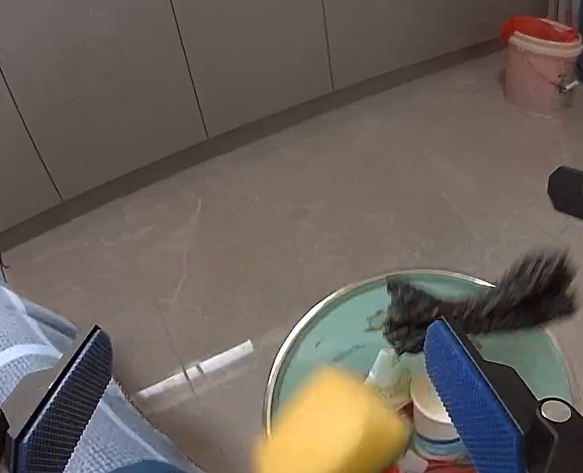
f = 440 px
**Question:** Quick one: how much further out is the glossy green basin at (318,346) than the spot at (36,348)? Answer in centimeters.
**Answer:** Just about 11.5 cm.

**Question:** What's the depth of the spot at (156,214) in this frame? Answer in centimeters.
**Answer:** Depth: 107.3 cm.

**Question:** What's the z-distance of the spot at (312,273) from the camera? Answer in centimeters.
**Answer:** That's 88.2 cm.

